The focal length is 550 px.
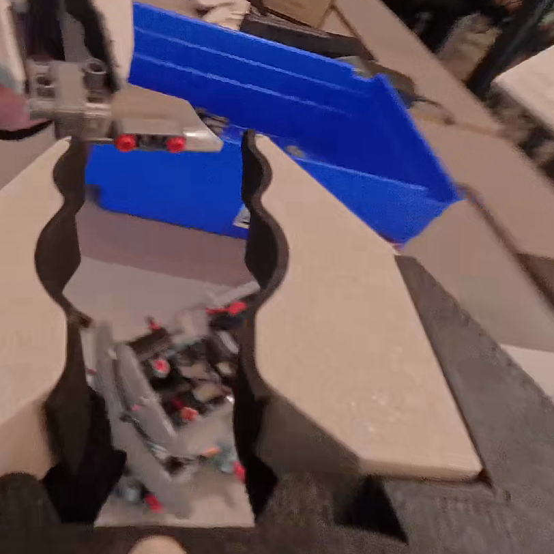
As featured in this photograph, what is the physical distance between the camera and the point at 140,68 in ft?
1.752

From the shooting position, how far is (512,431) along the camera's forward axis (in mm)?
77

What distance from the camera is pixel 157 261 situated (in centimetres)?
42.4

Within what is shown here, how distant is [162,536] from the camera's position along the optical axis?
0.181 feet

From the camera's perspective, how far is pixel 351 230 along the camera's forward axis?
0.103 meters

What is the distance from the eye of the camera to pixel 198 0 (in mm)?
765

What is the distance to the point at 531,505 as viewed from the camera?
0.070 m

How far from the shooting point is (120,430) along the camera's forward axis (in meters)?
0.297
